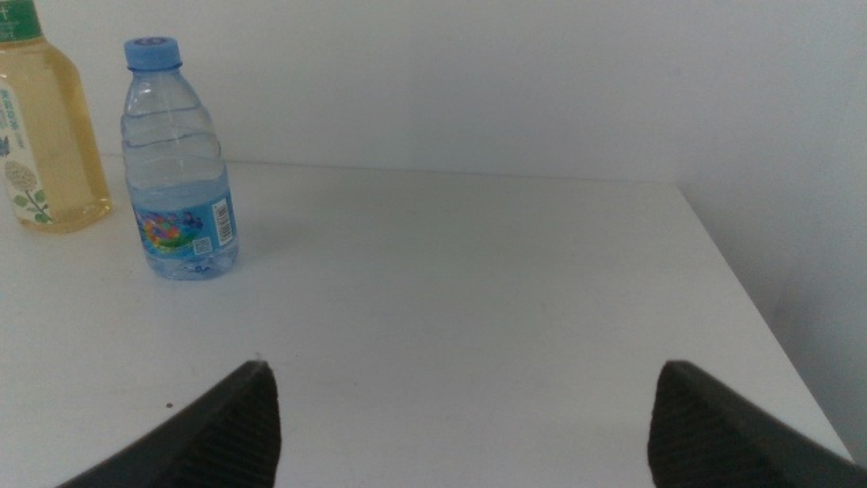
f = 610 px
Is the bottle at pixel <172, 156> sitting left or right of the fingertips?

left

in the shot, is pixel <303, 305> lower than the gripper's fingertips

no

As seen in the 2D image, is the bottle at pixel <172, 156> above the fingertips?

yes

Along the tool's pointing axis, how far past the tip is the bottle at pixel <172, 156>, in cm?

roughly 29.2 centimetres

